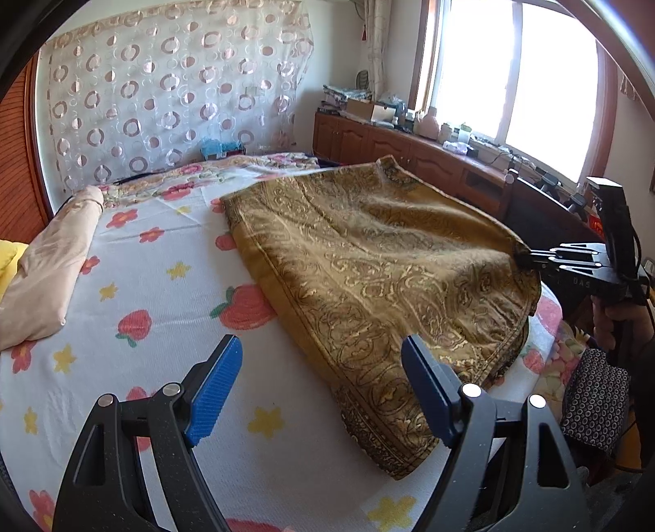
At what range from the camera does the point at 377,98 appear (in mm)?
1593

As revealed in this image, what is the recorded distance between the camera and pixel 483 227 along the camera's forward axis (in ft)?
0.854

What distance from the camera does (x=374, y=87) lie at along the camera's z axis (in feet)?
5.132

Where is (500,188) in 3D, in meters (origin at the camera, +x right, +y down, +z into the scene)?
(0.870, -0.421, 0.946)

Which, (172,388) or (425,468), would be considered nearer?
(172,388)

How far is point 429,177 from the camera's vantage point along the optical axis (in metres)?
1.228

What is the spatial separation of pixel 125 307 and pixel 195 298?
6.7 cm

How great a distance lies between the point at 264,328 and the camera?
17.0 cm

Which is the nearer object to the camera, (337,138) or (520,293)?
(520,293)

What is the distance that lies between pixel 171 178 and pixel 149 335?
117.5 cm

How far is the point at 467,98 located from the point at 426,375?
1.858 metres

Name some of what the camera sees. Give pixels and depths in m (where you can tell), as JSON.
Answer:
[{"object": "golden-brown patterned cloth", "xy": [367, 265], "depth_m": 0.206}, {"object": "dark dotted fabric", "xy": [593, 401]}, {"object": "flowered bed sheet", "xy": [164, 294], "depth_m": 0.181}, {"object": "long wooden cabinet", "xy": [409, 150], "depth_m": 1.280}]

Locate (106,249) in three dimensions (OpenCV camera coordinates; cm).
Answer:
(-24.9, -2.9, 21.3)

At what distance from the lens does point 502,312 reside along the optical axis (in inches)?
6.91

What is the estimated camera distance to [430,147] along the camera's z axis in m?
1.154

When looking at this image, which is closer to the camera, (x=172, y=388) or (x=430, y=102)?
(x=172, y=388)

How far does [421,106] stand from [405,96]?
0.143 m

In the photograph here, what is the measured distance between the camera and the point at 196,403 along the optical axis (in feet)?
0.211
